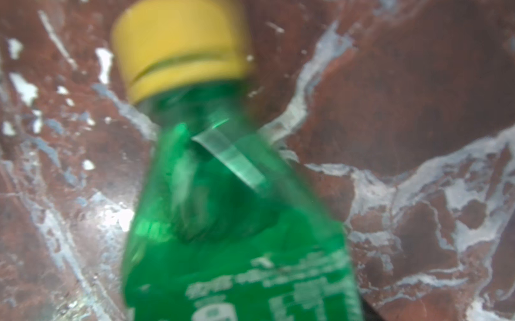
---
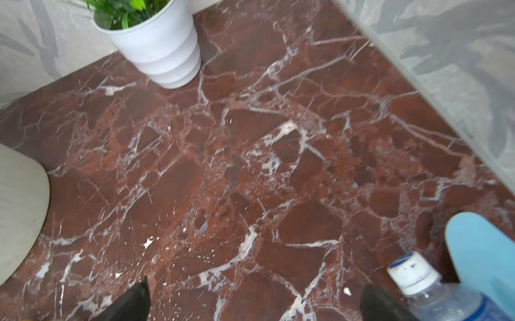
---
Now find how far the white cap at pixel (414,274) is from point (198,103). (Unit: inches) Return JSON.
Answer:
{"value_in": 13.2}
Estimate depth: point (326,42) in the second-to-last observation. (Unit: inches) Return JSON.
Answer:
{"value_in": 3.0}
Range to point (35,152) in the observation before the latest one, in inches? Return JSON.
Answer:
{"value_in": 3.0}
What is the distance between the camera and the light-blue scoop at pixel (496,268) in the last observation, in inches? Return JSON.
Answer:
{"value_in": 7.8}
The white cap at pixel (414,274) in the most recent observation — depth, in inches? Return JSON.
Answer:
{"value_in": 6.9}
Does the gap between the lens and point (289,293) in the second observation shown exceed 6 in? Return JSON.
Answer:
{"value": true}
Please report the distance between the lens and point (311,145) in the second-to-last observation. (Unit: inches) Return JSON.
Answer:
{"value_in": 3.3}
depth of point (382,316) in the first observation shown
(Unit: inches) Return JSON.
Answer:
{"value_in": 4.2}
